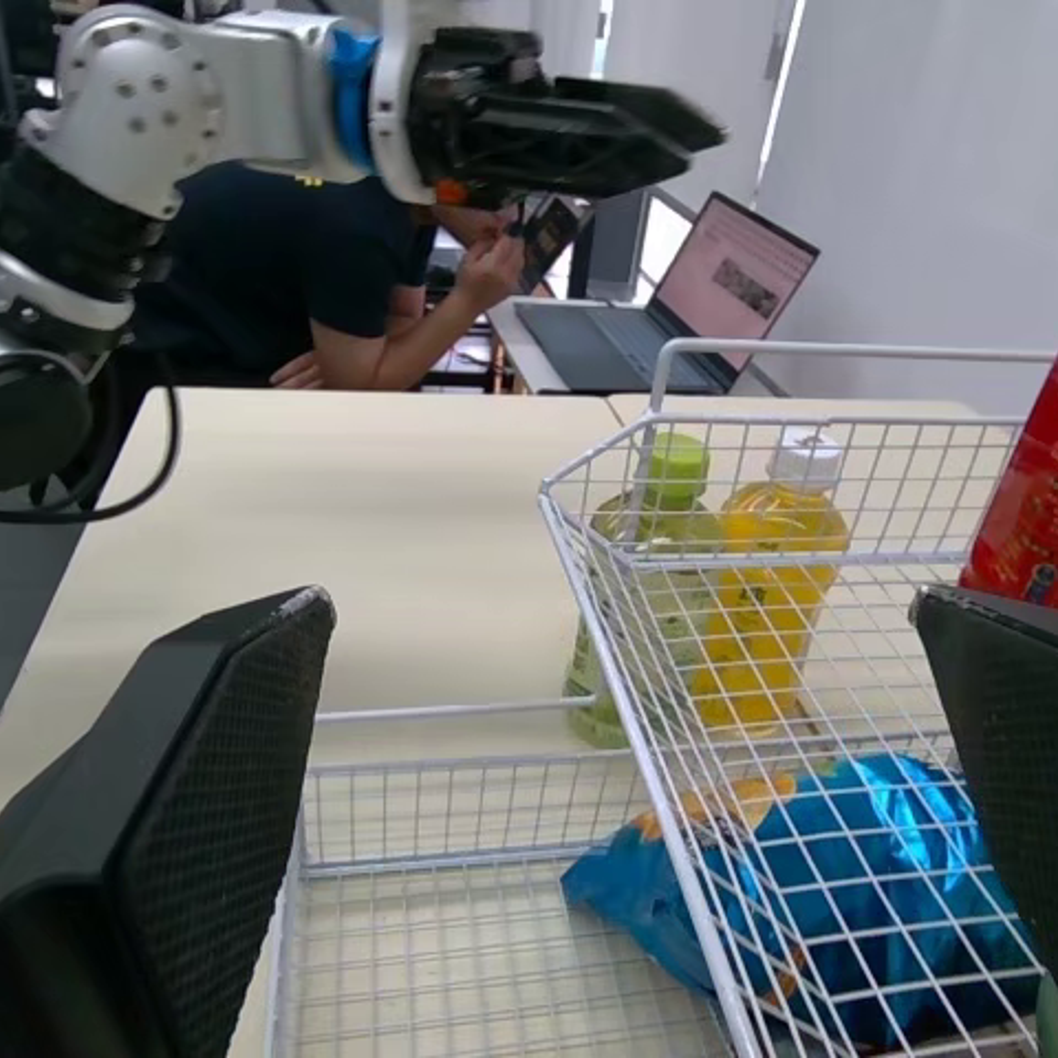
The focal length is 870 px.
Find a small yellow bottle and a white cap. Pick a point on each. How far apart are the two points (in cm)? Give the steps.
Small yellow bottle: at (768, 605), depth ≈ 38.8 cm
White cap: at (807, 461), depth ≈ 38.3 cm
Difference across the image ≈ 6.6 cm
Depth difference = 38.8 − 38.3 = 0.5 cm
Total distance = √(difference across the image² + depth difference²) = √(6.6² + 0.5²) = 6.6 cm
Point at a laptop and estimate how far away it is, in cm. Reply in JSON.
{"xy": [739, 270], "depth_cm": 124.4}
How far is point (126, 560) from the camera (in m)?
0.51
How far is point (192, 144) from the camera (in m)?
0.33
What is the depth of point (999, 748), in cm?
8.6
